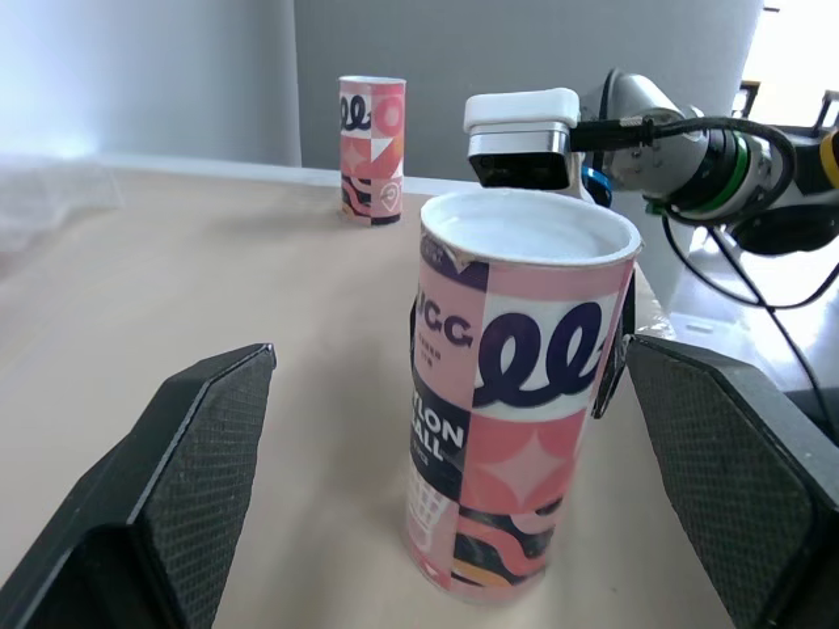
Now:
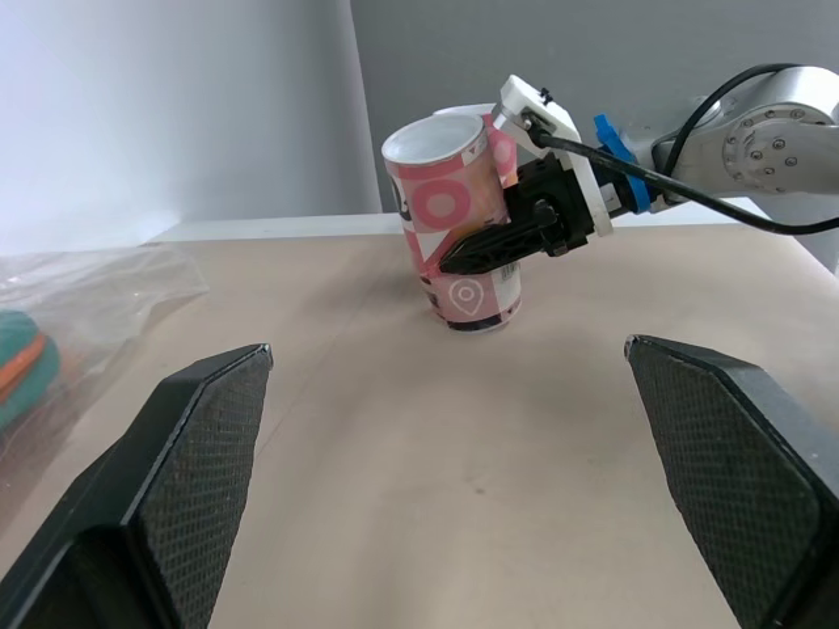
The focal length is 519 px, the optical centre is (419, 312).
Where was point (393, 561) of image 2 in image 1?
hidden
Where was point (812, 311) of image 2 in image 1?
hidden
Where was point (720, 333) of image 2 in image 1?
hidden
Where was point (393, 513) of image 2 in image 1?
hidden
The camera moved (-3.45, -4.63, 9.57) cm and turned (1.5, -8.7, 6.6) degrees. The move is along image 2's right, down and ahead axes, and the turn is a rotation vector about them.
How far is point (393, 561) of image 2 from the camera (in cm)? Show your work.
In image 1: hidden, so can't triangulate
Depth ≈ 22.3 cm
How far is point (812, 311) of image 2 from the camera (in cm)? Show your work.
In image 1: hidden, so can't triangulate
Depth ≈ 35.2 cm
